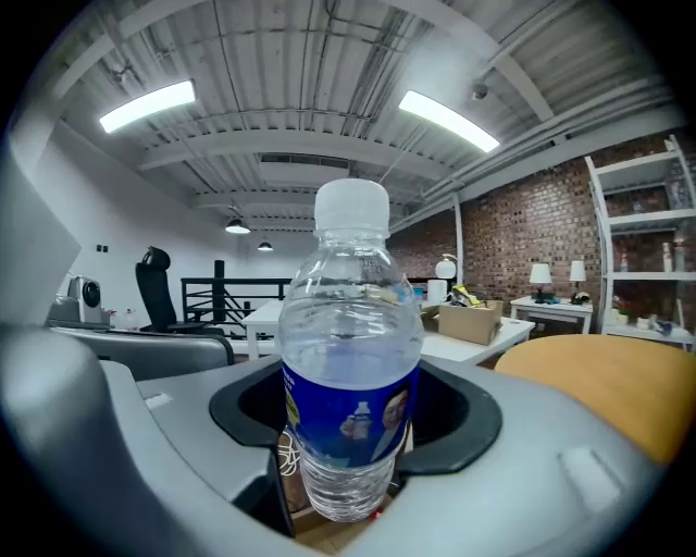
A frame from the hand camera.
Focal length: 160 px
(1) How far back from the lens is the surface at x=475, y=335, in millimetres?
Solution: About 507 millimetres.
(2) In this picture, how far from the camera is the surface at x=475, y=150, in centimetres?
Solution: Estimated at 182.2 centimetres.
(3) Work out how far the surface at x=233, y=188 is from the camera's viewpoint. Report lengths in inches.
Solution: Its depth is about 116.3 inches.
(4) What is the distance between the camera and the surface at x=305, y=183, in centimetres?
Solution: Depth: 256.7 centimetres.
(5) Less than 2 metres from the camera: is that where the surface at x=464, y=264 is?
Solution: nope
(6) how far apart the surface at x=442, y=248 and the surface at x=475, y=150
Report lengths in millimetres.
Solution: Estimated: 1911 millimetres.
